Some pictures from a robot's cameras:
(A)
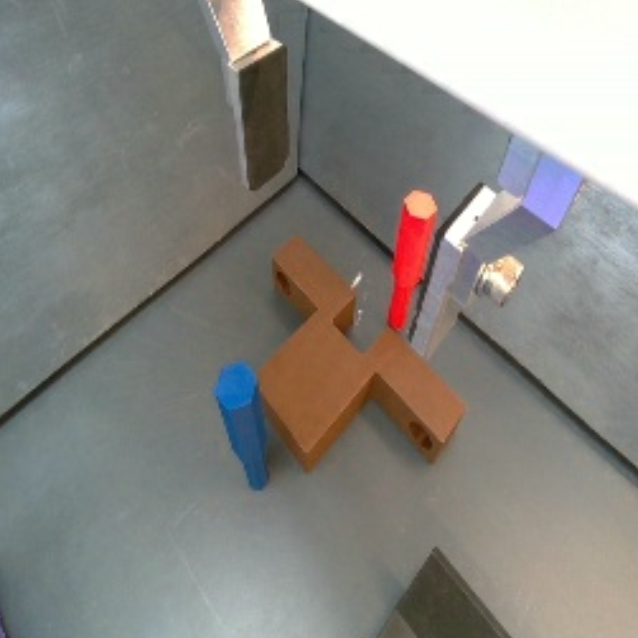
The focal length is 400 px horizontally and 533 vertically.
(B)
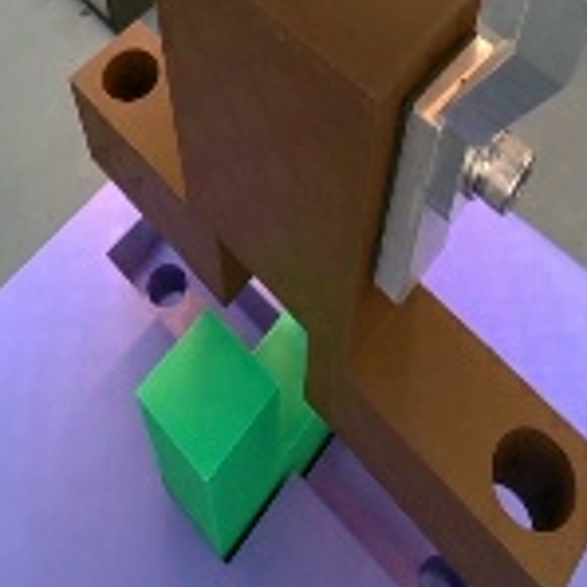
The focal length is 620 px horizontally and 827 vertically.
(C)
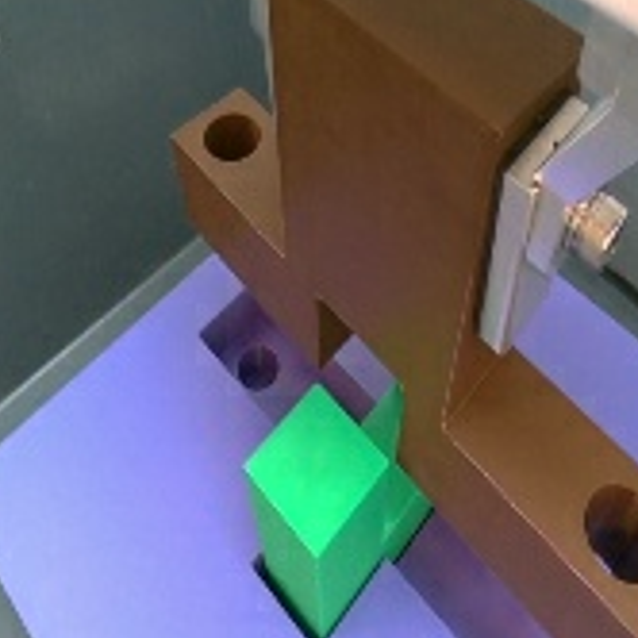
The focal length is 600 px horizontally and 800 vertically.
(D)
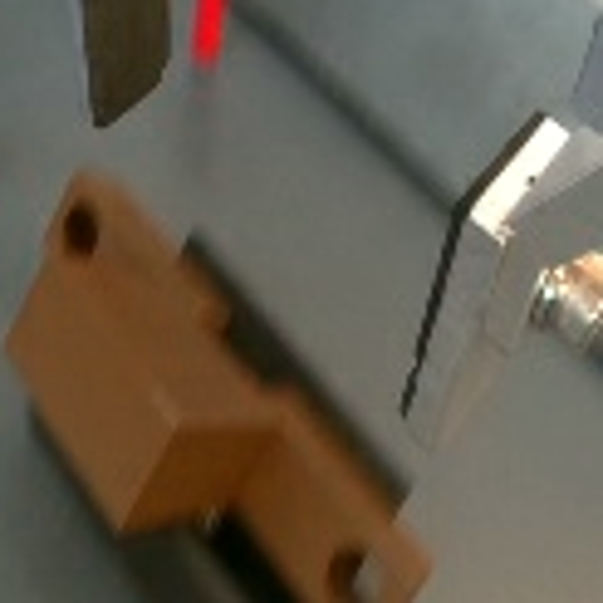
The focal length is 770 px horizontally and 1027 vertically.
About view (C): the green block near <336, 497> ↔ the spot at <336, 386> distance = 10.1 cm
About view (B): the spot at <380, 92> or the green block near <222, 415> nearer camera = the spot at <380, 92>
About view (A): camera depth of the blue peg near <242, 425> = 21.4 cm
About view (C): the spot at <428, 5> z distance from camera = 11.3 cm
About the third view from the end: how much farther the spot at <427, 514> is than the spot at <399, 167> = 5.2 cm
